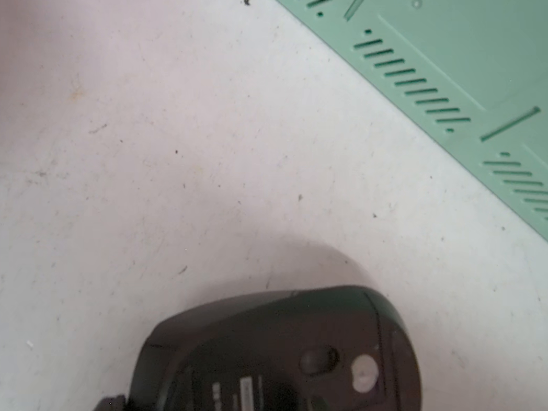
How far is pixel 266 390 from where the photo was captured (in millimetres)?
91

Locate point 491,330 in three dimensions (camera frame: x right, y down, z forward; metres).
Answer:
(0.094, 0.052, 0.171)

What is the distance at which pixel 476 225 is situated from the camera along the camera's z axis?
7.30 inches

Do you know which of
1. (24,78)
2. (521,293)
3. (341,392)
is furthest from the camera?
(521,293)

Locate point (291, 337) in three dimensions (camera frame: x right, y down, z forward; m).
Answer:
(0.004, 0.034, 0.098)

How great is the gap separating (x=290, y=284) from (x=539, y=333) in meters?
0.122

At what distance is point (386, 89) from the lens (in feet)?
0.607

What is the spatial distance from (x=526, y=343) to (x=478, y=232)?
0.049 metres

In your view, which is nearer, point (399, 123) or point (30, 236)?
point (30, 236)

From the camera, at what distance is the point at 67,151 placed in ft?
0.402

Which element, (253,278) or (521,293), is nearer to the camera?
(253,278)

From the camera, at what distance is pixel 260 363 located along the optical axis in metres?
0.092

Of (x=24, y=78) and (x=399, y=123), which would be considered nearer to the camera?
(x=24, y=78)

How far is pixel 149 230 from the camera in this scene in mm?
126

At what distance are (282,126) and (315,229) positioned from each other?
4.5 cm

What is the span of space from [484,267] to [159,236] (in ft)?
0.492

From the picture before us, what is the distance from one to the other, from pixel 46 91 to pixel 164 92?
0.150ft

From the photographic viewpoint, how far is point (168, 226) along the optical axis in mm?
129

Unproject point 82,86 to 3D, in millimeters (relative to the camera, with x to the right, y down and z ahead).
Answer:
(-77, -44, 132)

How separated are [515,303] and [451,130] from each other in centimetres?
8.0

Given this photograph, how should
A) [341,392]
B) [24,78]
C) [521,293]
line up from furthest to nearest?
[521,293], [24,78], [341,392]

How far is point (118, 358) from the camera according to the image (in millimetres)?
111

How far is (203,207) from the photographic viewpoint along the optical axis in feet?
0.449
